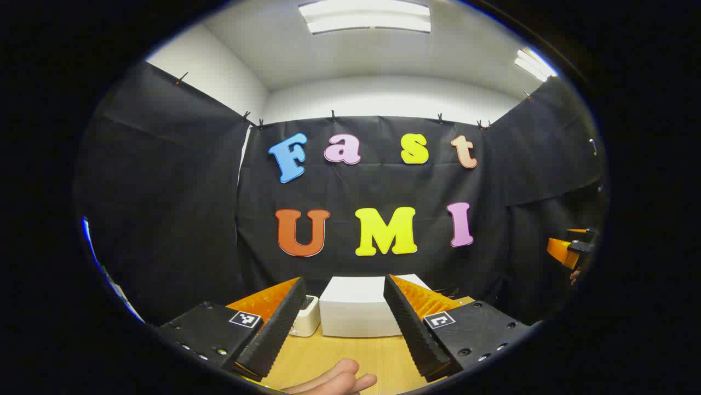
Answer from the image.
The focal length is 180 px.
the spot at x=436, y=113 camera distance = 1049 mm
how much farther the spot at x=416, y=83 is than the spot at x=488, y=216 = 464 mm
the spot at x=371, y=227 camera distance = 895 mm
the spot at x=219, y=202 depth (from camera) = 759 mm
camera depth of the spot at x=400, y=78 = 1357 mm
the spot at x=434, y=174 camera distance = 934 mm
